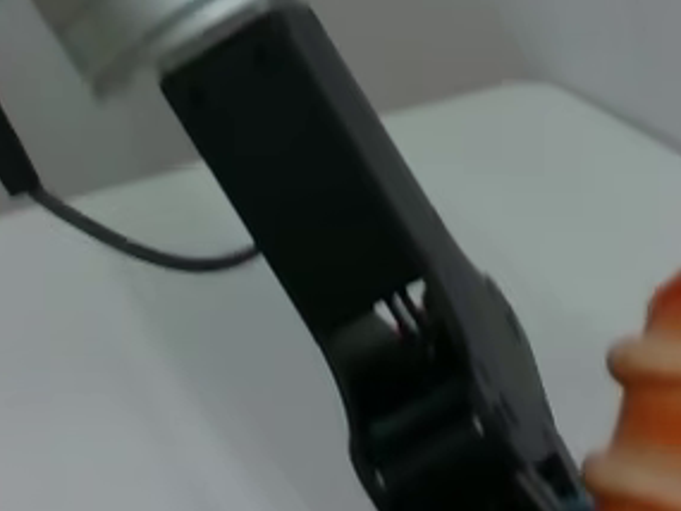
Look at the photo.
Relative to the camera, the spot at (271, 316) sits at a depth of 24 in.
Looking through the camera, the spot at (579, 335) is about 23 in away.
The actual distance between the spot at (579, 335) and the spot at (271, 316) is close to 5 in.
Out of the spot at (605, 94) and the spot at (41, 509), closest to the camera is the spot at (41, 509).
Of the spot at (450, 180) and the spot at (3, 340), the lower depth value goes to the spot at (3, 340).
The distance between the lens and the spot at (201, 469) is 21 in.
